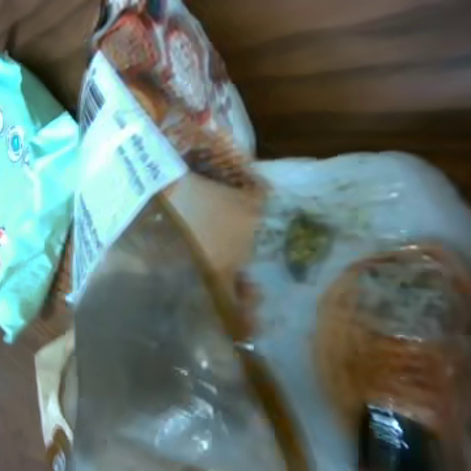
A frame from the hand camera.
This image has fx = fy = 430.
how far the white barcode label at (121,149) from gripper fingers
5.6 centimeters
